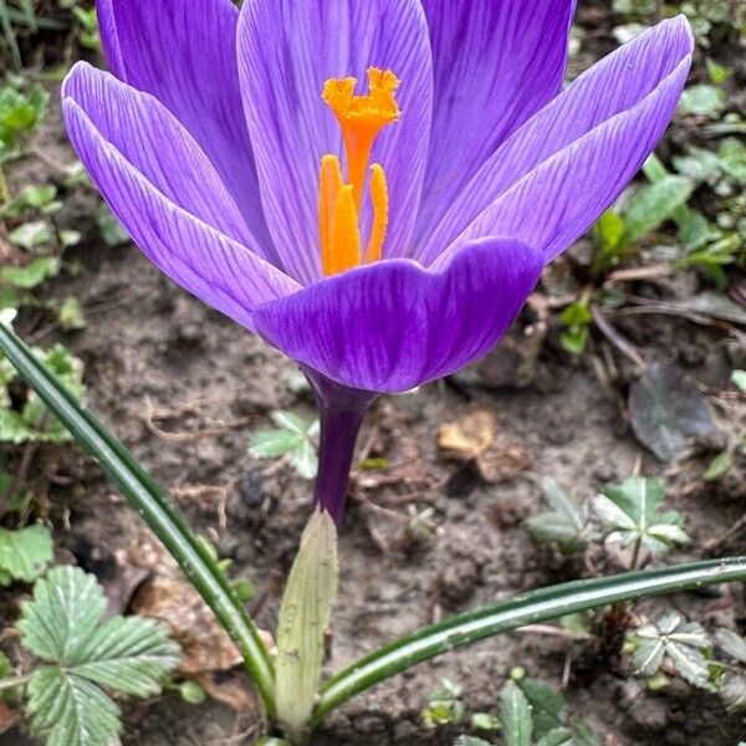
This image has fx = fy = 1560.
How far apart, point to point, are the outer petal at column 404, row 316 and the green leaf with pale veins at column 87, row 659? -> Approximately 7.7 centimeters
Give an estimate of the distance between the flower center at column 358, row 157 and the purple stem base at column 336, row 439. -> Approximately 3.7 centimeters
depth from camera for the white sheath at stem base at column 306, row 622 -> Approximately 20.9 centimeters
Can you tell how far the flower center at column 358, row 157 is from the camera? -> Approximately 20.5 centimeters
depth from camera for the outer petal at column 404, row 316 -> Approximately 17.1 centimeters
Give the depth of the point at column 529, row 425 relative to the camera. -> Approximately 28.5 centimeters
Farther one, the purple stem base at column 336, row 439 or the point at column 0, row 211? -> The point at column 0, row 211
